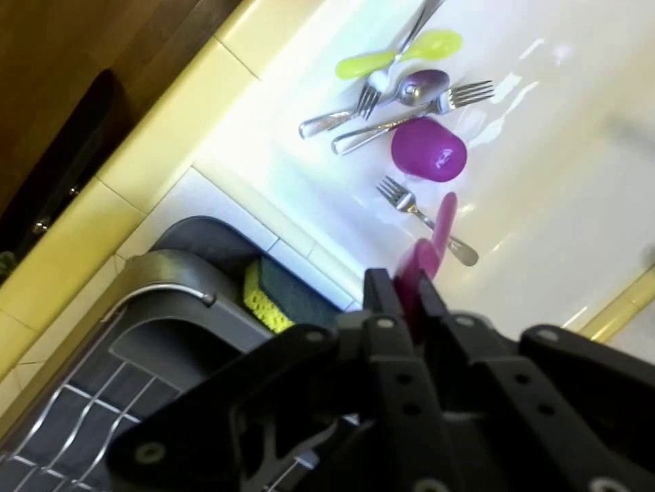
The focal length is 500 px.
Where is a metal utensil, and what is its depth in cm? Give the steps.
Location: (466, 94)
Endpoints: (332, 147), (492, 84)
Size in the image = sqrt((492 - 332)^2 + (147 - 84)^2) = 172 px
Real size: about 22.3 cm
Depth = focal length * real size / size in the image = 500 * 22.3 / 172 = 64.8 cm
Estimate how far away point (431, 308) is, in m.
0.14
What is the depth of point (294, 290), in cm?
42.9
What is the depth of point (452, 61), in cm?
62.8
